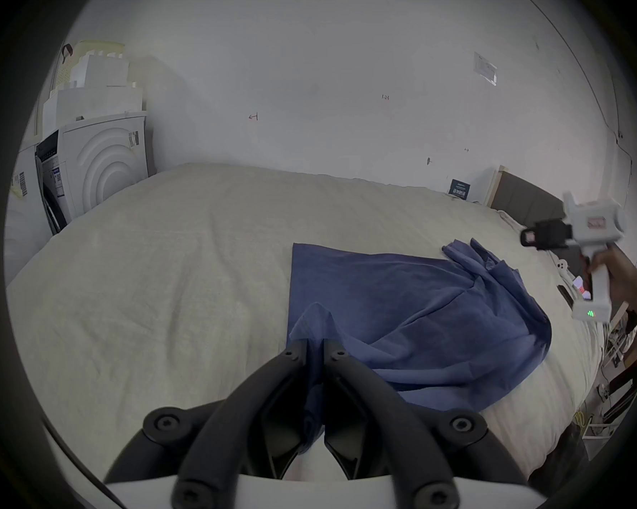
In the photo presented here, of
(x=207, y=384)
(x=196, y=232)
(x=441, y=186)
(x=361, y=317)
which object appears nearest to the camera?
(x=207, y=384)

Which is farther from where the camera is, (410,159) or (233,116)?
(410,159)

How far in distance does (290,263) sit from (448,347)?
0.252m

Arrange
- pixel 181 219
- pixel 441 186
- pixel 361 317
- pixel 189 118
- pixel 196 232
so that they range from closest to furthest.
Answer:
pixel 361 317
pixel 196 232
pixel 181 219
pixel 189 118
pixel 441 186

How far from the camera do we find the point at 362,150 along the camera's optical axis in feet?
3.135

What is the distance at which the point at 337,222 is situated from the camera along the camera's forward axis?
0.461 metres

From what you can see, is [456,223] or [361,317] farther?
[456,223]

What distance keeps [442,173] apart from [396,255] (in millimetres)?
1029

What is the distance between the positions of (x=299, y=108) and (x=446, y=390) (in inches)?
43.57

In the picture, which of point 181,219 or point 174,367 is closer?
point 174,367

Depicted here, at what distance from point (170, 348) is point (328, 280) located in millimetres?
224

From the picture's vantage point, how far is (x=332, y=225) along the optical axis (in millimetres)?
442

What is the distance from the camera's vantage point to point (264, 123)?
0.849 meters

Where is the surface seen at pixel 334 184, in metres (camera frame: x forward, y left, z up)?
(0.783, -0.065, 0.281)

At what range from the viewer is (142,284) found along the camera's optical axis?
8.69 inches

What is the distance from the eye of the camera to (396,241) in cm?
42.7

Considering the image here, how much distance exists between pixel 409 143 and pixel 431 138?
0.502 feet

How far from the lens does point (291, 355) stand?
9.0 centimetres

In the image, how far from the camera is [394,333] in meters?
0.219

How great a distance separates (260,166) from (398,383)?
3.494ft

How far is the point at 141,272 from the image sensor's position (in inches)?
9.29

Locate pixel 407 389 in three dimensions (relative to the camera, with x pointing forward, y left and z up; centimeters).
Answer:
(16.7, -9.1, -13.9)

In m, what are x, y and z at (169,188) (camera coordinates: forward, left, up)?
(0.533, 0.491, 0.217)
